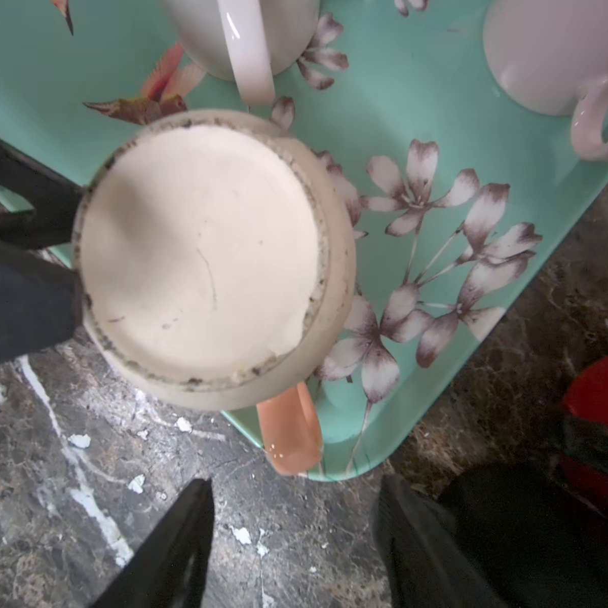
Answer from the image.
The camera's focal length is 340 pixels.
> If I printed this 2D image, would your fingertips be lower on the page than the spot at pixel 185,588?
No.
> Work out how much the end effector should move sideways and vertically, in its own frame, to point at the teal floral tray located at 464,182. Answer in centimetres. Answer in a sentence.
The in-plane displacement from the gripper axis to the teal floral tray located at 464,182 amounts to 9.2 centimetres right and 5.8 centimetres up.
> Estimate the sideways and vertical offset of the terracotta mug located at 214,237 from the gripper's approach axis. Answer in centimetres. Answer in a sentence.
The in-plane displacement from the gripper axis to the terracotta mug located at 214,237 amounts to 2.1 centimetres left and 6.1 centimetres up.
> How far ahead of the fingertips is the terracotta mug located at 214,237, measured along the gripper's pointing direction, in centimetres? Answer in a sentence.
The remaining forward travel before the fingers are even with the terracotta mug located at 214,237 is 2.7 centimetres.
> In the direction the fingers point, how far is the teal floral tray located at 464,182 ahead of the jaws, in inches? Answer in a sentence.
The approach depth from the fingertips to the teal floral tray located at 464,182 is about 5.0 inches.
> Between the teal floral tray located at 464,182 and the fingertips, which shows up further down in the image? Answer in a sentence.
In the image, the fingertips appear further down.
